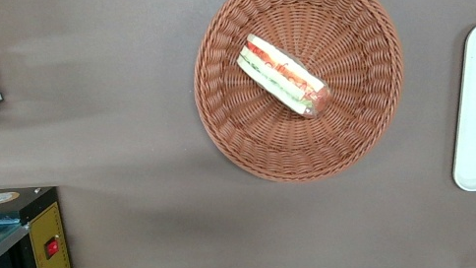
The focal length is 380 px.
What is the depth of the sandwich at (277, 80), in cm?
47.5
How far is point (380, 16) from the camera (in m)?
0.515
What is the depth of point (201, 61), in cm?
53.6
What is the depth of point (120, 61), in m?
0.588
